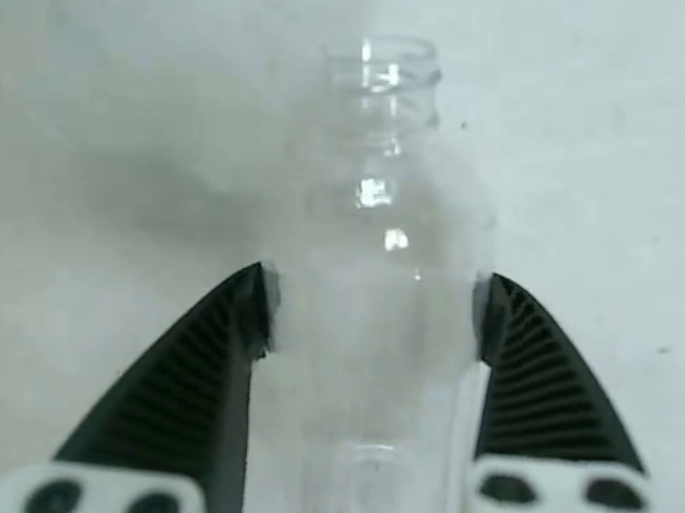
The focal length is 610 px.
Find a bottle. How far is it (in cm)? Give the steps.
Location: (379, 259)
Edges: (280, 281), (470, 309)
Apparent size = sqrt((470 - 280)^2 + (309 - 281)^2) = 192 px
Real size: about 4.3 cm
Distance from the camera = focal length * real size / apparent size = 610 * 4.3 / 192 = 13.7 cm
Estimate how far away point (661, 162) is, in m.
0.121
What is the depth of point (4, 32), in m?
0.116
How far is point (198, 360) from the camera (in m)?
0.105
